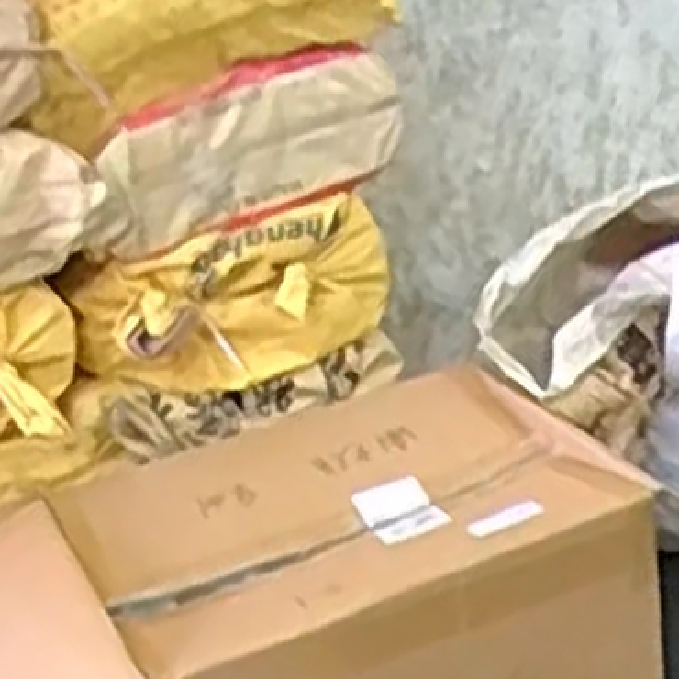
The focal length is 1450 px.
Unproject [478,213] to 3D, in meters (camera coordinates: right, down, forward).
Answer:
(0.204, -0.185, 2.129)

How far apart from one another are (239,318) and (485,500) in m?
0.354

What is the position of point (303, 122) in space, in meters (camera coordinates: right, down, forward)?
(-0.040, -0.244, 1.624)

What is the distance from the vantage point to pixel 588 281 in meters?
1.979

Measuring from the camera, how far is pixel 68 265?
1.572 m

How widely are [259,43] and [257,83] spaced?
49mm

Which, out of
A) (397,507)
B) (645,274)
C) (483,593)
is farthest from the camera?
(645,274)

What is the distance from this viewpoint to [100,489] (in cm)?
165.0

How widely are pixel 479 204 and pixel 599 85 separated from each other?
0.245 meters

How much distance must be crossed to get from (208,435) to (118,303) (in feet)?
0.702

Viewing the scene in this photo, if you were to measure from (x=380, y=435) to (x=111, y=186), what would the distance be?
0.450 meters

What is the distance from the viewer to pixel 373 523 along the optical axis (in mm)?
1591

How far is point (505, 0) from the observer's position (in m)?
1.958

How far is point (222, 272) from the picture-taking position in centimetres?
167.4

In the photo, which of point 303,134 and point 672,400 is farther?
point 672,400

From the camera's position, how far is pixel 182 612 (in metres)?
1.504

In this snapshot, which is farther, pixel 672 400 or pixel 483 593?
pixel 672 400

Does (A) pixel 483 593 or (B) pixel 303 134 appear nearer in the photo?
(A) pixel 483 593

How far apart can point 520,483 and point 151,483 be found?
414 millimetres

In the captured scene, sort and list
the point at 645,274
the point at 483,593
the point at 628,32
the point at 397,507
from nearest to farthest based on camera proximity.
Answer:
the point at 483,593
the point at 397,507
the point at 645,274
the point at 628,32

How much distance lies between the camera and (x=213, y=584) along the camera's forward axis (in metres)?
1.534

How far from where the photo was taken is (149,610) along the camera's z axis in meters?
1.514

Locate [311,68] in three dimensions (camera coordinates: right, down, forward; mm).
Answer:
(-31, -299, 1593)
